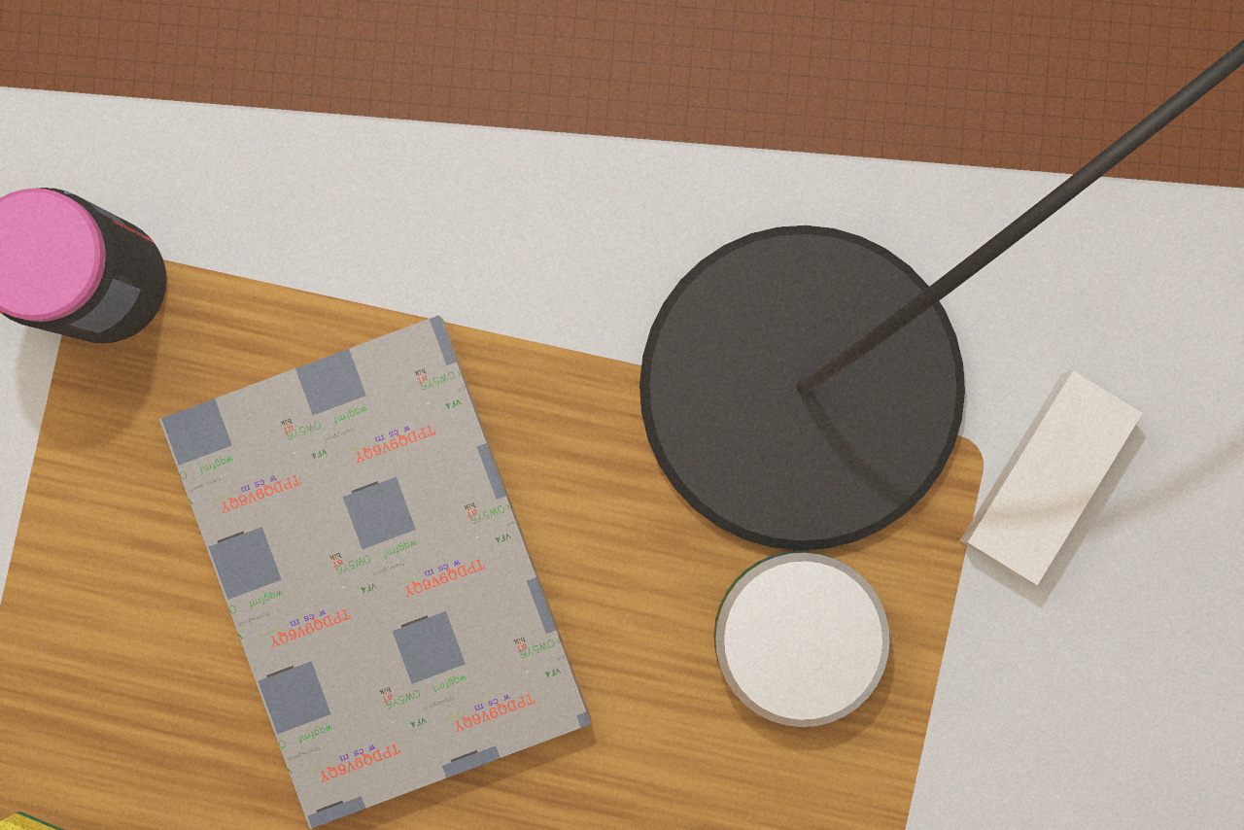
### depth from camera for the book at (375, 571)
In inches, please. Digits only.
45.6

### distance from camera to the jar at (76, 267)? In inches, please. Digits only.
41.1

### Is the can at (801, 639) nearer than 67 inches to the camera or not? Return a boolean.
True

